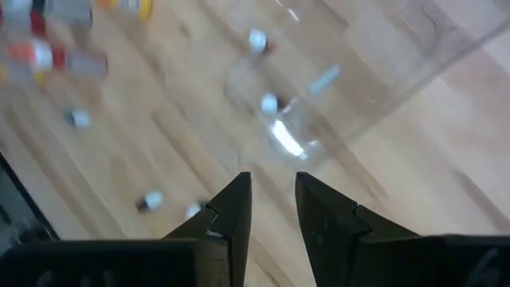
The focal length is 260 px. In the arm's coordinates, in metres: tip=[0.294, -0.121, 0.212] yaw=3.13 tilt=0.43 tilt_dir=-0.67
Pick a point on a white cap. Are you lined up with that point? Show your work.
White cap: pixel (269, 100)
Where the gripper would land: (325, 141)
Offset right in the image: about -0.058 m
Offset up in the image: about 0.047 m
Image right, in the arm's axes = (cos(yaw), sin(yaw)) = (cos(3.13), sin(3.13)) = (-1.000, 0.012)
Image up, in the arm's axes = (-sin(yaw), cos(yaw)) = (-0.012, -1.000)
Move = offset right * image right + offset up * image up = -0.058 * (-1.000, 0.012) + 0.047 * (-0.012, -1.000) = (0.057, -0.048) m
Goal = tip + move = (0.294, -0.121) + (0.057, -0.048) = (0.351, -0.169) m
Distance to move = sqrt(0.057^2 + (-0.048)^2) = 0.075 m
Lined up (within 0.02 m)? 0.075 >= 0.02, so no
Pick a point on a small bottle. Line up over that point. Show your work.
Small bottle: pixel (46, 57)
Where the gripper would land: (325, 141)
Offset right in the image: about -0.330 m
Offset up in the image: about 0.103 m
Image right, in the arm's axes = (cos(yaw), sin(yaw)) = (cos(3.13), sin(3.13)) = (-1.000, 0.012)
Image up, in the arm's axes = (-sin(yaw), cos(yaw)) = (-0.012, -1.000)
Move = offset right * image right + offset up * image up = -0.330 * (-1.000, 0.012) + 0.103 * (-0.012, -1.000) = (0.329, -0.107) m
Goal = tip + move = (0.294, -0.121) + (0.329, -0.107) = (0.623, -0.228) m
Distance to move = sqrt(0.329^2 + (-0.107)^2) = 0.346 m
Already lined up (within 0.02 m)? 0.346 >= 0.02, so no
